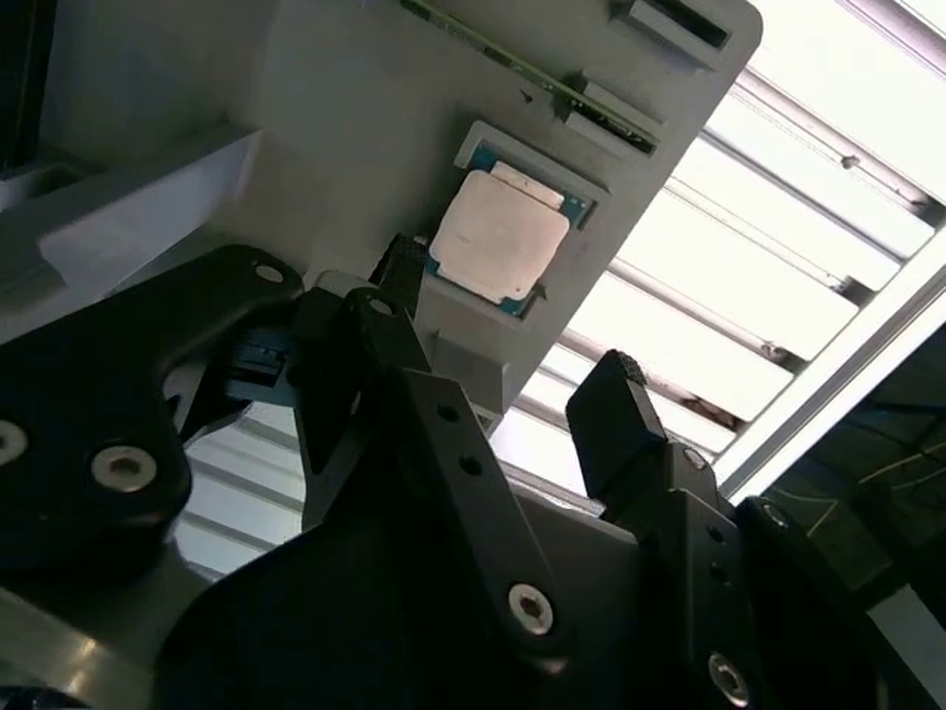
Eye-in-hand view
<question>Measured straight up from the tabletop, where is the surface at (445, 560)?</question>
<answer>18 cm</answer>
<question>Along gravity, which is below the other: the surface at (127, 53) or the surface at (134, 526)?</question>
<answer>the surface at (127, 53)</answer>
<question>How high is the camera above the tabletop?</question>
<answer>23 cm</answer>
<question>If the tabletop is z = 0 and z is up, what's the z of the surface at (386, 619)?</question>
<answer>19 cm</answer>
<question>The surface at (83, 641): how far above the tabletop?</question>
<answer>20 cm</answer>
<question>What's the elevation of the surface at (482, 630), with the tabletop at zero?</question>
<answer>19 cm</answer>
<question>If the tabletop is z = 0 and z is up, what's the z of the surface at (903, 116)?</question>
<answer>0 cm</answer>
